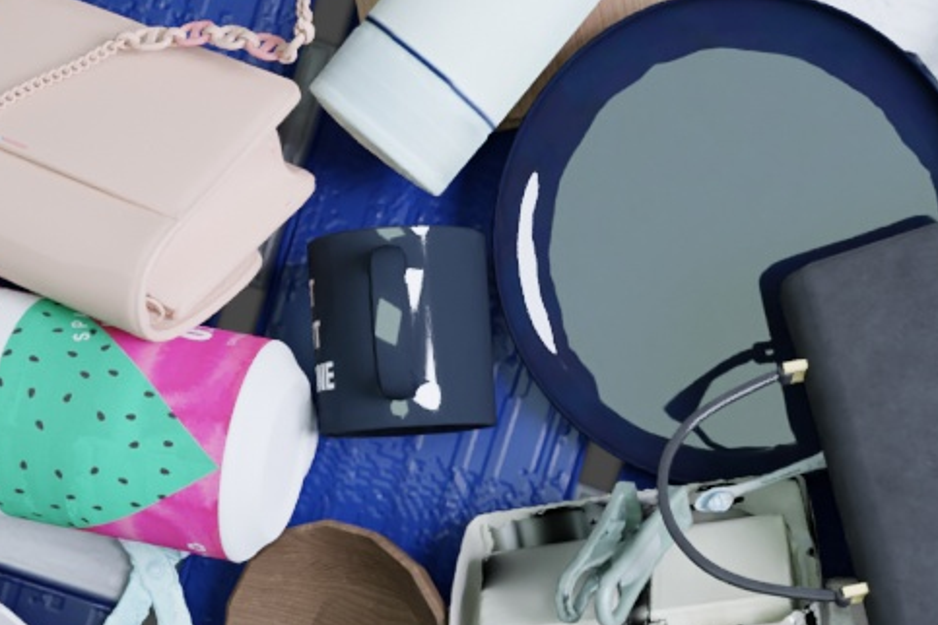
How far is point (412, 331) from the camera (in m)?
0.664
